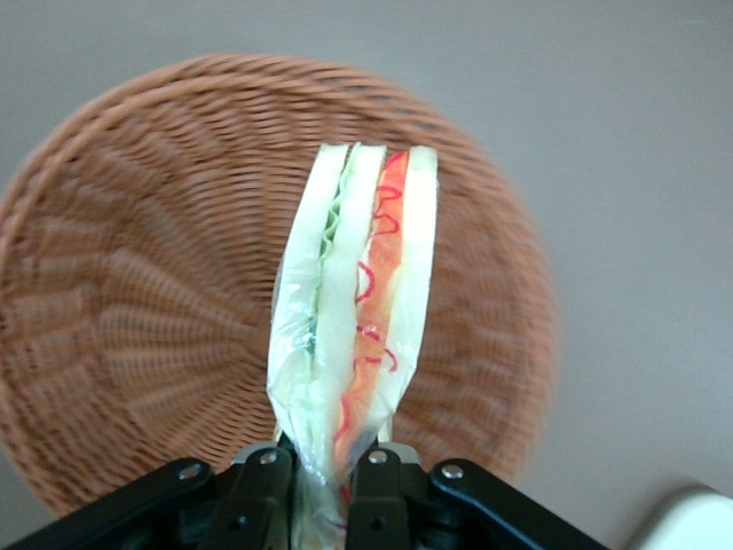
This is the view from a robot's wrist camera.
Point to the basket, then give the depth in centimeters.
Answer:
(138, 287), 26.0cm
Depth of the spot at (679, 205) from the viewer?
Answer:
27.9cm
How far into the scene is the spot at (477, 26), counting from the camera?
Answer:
25.4cm
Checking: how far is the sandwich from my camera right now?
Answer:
13.0cm
